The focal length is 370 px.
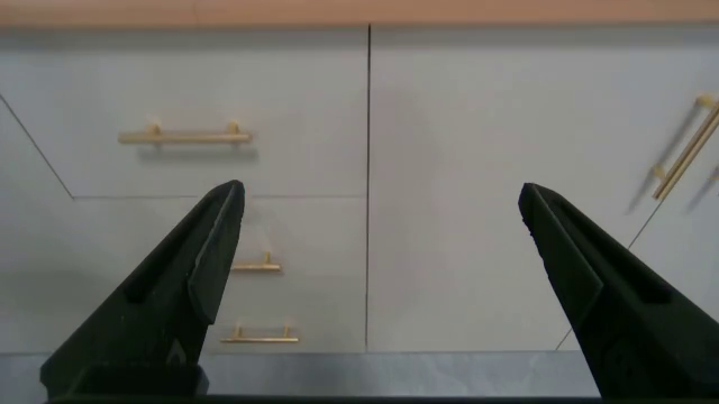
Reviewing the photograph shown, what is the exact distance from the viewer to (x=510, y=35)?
0.32 m

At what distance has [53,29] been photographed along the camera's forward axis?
0.32 m

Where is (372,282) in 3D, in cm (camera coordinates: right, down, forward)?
(2.2, 12.5, 58.1)

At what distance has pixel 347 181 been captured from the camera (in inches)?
17.43

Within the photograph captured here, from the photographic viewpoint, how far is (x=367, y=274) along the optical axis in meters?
0.57

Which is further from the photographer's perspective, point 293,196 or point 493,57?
point 293,196

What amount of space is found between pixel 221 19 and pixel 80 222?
37.9cm

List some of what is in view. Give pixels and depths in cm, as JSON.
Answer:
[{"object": "drawer fronts", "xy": [191, 113], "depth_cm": 38.1}]

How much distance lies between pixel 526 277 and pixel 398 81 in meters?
0.39

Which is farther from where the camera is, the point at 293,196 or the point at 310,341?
the point at 310,341

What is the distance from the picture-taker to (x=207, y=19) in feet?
1.00

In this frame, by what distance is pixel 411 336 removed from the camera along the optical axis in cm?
70.2

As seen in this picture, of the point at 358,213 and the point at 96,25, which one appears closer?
the point at 96,25

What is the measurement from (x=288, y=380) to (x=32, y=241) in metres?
0.54

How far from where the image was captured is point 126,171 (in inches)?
17.14

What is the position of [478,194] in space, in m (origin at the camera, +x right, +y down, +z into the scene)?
(0.148, -0.011, 0.453)

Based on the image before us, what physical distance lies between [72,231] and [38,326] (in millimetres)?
392

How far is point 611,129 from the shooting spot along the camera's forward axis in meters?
0.38
